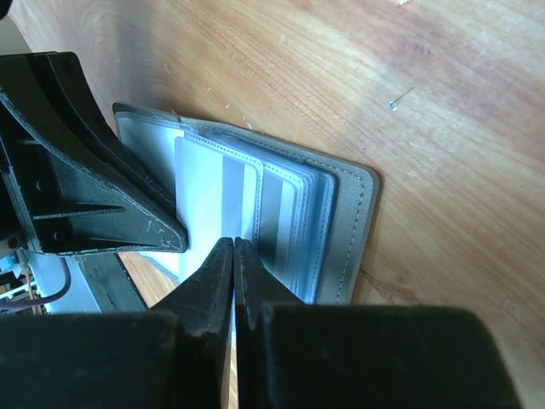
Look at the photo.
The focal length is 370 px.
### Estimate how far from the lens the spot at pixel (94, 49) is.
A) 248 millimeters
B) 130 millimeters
A)

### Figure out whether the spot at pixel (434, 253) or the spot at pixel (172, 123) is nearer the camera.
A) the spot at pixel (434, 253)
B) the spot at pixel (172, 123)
A)

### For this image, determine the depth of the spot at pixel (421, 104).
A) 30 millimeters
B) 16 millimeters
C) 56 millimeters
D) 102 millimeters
D)

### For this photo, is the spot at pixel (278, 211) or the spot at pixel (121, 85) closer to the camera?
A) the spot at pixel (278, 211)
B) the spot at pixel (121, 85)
A)

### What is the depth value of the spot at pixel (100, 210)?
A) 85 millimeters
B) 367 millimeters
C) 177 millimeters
C)

